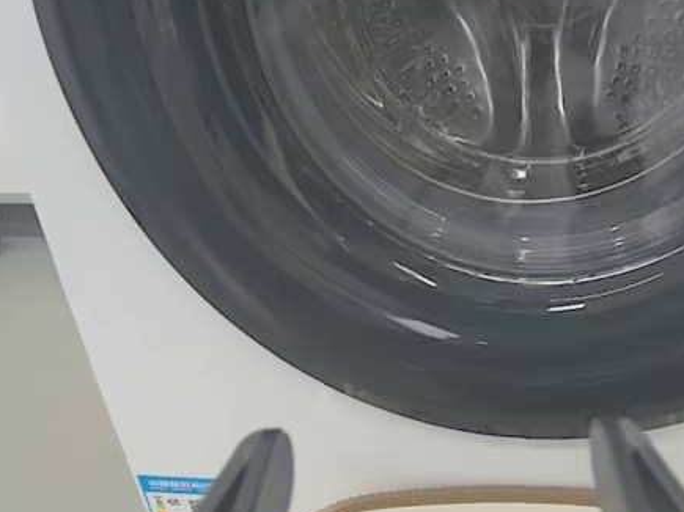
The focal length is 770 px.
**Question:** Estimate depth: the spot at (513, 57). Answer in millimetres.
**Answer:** 452

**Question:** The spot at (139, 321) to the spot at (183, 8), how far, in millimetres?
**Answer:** 208

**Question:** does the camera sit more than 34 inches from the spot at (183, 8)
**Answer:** no

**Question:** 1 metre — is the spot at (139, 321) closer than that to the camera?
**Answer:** yes

